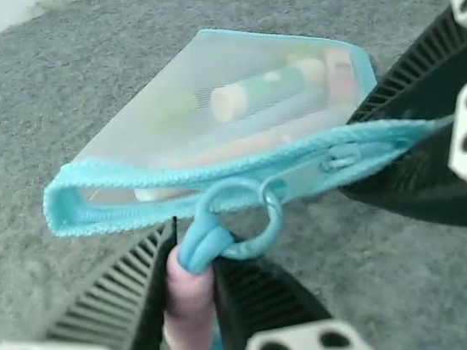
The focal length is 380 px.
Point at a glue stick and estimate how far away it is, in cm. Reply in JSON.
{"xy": [245, 96], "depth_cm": 23.5}
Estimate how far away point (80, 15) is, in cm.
35.1
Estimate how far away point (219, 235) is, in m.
0.110
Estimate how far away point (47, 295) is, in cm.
19.6
